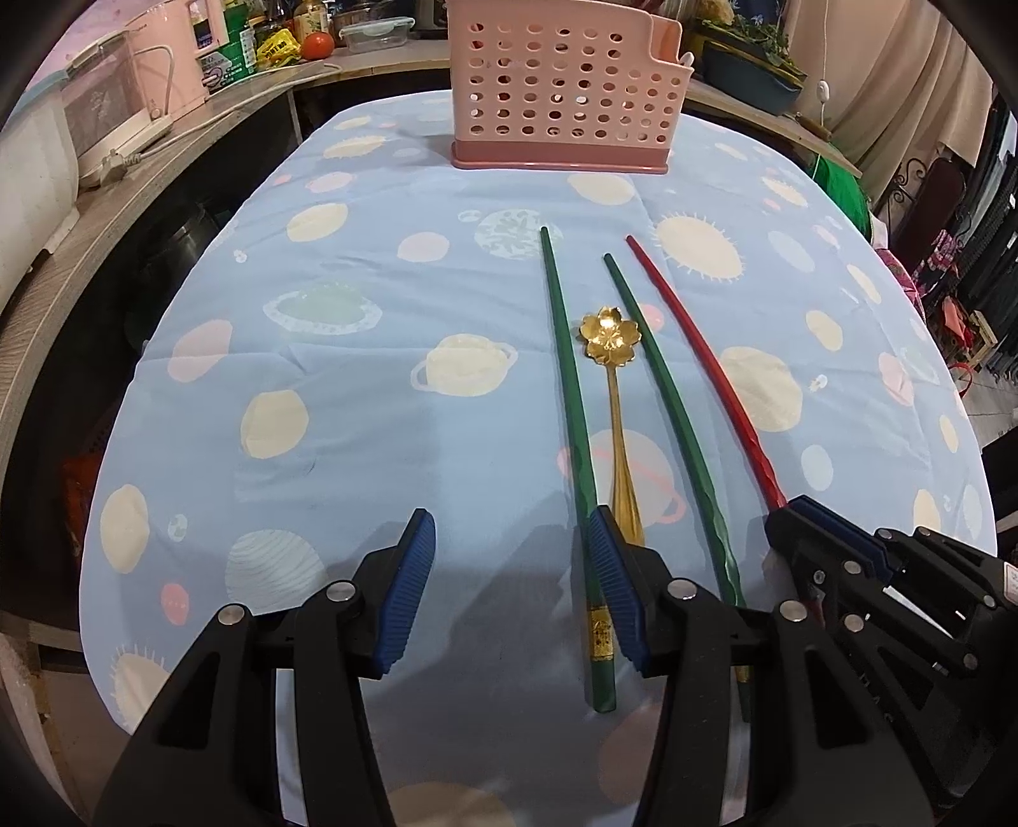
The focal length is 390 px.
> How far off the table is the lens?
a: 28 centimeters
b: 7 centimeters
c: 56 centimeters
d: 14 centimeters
d
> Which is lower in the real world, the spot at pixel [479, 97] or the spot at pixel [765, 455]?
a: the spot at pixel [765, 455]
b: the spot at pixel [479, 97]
a
